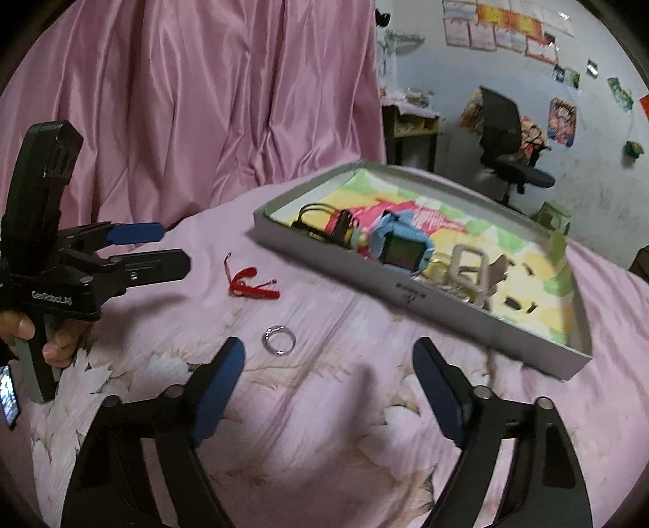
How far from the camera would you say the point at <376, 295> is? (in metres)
0.193 m
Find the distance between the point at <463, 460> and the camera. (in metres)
0.041 m
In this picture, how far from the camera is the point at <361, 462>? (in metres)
0.101 m
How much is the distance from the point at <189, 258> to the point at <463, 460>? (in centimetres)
15.9 cm
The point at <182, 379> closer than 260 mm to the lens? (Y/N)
Y
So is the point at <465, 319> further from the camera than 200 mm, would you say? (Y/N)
N
